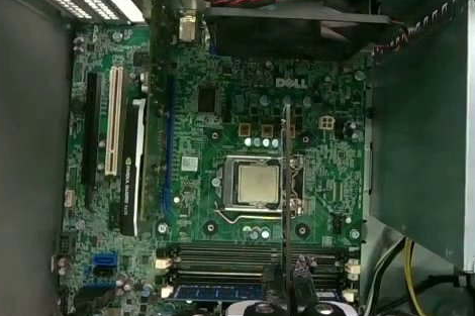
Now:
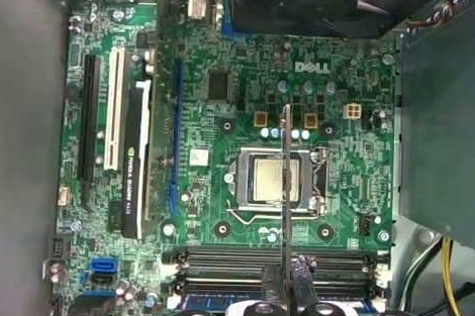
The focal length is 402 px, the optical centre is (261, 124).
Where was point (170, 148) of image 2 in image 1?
[163, 156]
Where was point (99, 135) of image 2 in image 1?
[100, 144]
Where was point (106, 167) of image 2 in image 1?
[107, 172]
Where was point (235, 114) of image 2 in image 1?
[222, 125]
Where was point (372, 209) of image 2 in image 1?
[344, 210]
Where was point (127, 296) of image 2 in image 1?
[126, 287]
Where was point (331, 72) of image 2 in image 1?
[309, 87]
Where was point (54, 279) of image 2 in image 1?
[61, 271]
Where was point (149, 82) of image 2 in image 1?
[143, 100]
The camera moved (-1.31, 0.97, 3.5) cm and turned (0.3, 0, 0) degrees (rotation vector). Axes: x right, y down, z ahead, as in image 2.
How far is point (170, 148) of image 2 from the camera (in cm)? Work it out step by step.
Match in image 1: (163, 156)
Lens distortion: small
Without the rotation = (163, 156) rotated by (-0.3, 0, 0) degrees = (163, 158)
Shift in y = 158 − 148 = 10 px
Pixels from centre = 158 − 124 = 34 px
Depth = (focal length × move down − pixels from centre × move ahead) ÷ shift = (402 × 0.97 − 34 × 3.5) ÷ 10 = (389.94 − 119) ÷ 10 = 270.94 ÷ 10 = 27.1 cm
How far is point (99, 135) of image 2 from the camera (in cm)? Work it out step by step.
Match in image 1: (100, 144)
Lens distortion: small
Without the rotation = (100, 144) rotated by (-0.3, 0, 0) degrees = (100, 146)
Shift in y = 146 − 135 = 11 px
Pixels from centre = 146 − 124 = 22 px
Depth = (focal length × move down − pixels from centre × move ahead) ÷ shift = (402 × 0.97 − 22 × 3.5) ÷ 11 = (389.94 − 77) ÷ 11 = 312.94 ÷ 11 = 28.4 cm
